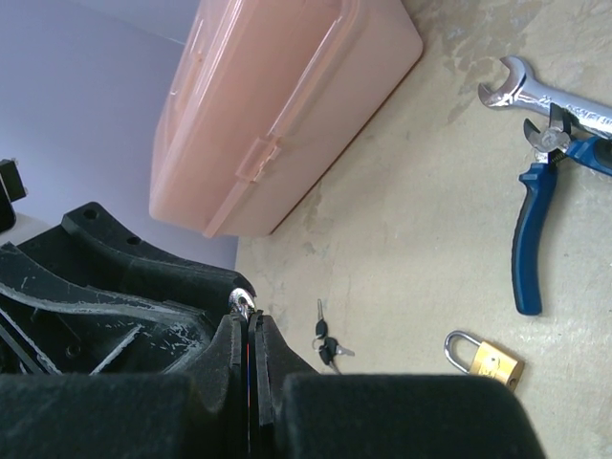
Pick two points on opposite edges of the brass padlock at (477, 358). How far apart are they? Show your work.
True span ≈ 6.8 cm
Edges: (445, 344), (519, 376)
Apparent span = sqrt((519 - 445)^2 + (376 - 344)^2) = 81 px
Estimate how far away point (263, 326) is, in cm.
11.3
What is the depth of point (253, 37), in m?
0.412
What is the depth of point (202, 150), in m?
0.530
